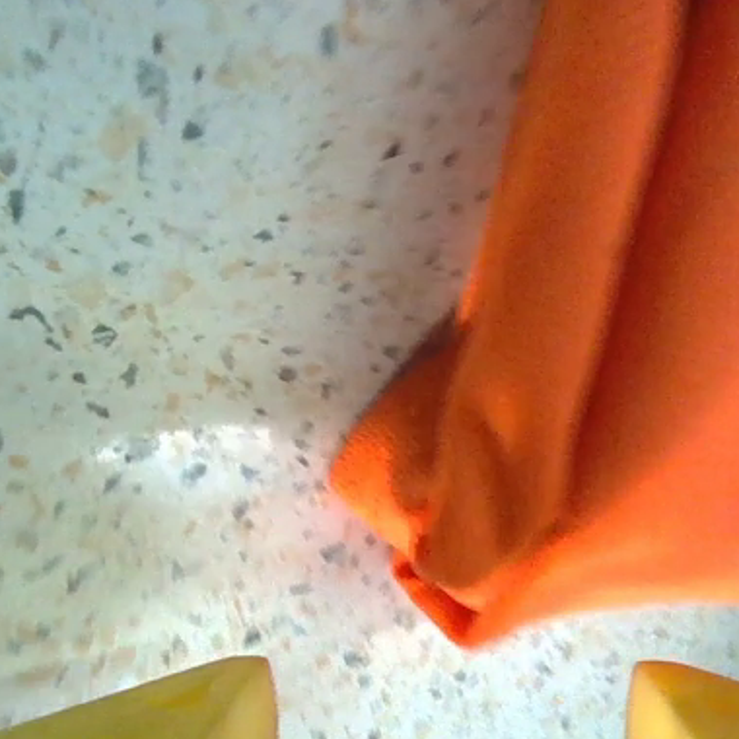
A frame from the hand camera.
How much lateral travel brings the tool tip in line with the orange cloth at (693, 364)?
3 centimetres right
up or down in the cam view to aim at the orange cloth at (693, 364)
Up
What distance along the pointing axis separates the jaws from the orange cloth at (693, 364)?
3 centimetres
